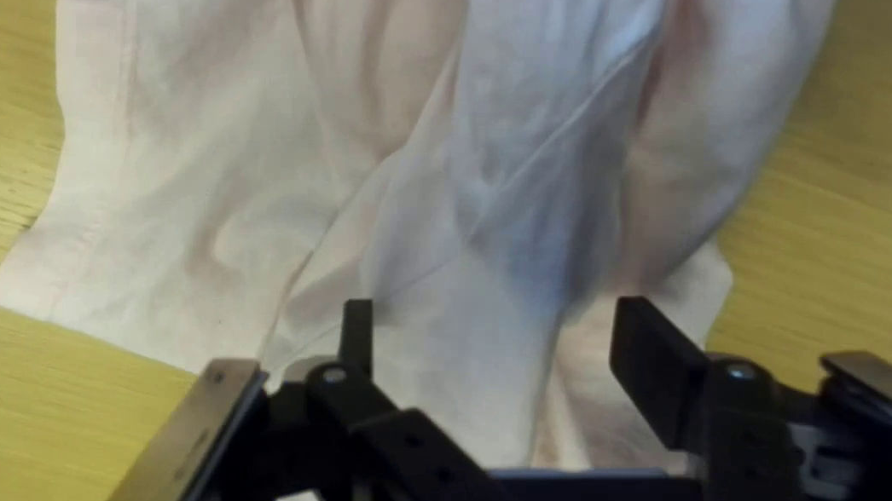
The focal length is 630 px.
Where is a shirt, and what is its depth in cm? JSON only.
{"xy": [184, 210], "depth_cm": 20.1}
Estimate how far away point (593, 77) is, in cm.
14.9
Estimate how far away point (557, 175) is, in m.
0.157
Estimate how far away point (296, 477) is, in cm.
11.8
